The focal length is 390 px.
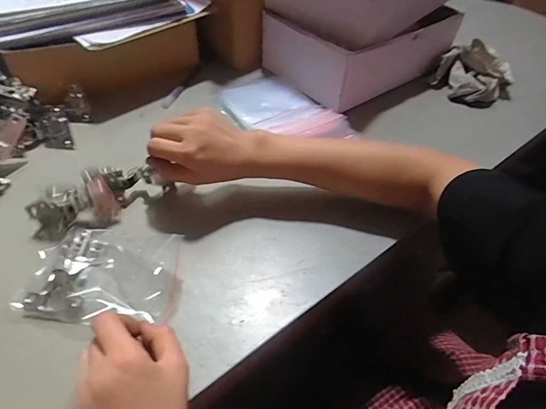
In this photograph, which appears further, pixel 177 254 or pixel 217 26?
pixel 217 26

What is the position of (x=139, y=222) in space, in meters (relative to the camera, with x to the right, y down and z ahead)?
(-0.160, 0.021, 0.470)

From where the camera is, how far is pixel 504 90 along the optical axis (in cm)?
68.7

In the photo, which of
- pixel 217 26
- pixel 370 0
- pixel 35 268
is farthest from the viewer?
pixel 217 26

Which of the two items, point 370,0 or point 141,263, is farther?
point 370,0

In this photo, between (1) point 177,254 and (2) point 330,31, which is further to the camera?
(2) point 330,31

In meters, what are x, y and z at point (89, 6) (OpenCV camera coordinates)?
(-0.263, -0.284, 0.562)

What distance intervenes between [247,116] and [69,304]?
14.52 inches

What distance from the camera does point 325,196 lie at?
508 millimetres

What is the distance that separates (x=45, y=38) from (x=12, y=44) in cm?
4.2

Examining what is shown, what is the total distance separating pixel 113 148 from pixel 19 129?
114 millimetres

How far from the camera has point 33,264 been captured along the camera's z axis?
41.9 centimetres

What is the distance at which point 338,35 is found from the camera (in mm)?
637

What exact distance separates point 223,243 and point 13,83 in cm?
38.6

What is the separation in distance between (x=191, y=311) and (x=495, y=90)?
62.0 centimetres

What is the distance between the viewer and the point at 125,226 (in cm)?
46.4

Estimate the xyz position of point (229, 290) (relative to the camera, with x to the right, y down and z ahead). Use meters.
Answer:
(-0.046, 0.092, 0.419)

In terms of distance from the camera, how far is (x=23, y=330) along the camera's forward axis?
0.374 m

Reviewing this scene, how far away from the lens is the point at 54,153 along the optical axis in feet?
1.779

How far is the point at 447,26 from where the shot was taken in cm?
68.8

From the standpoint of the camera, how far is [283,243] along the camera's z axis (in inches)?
18.16

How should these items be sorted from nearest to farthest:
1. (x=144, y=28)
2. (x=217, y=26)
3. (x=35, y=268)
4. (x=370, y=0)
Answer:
(x=35, y=268) < (x=370, y=0) < (x=144, y=28) < (x=217, y=26)
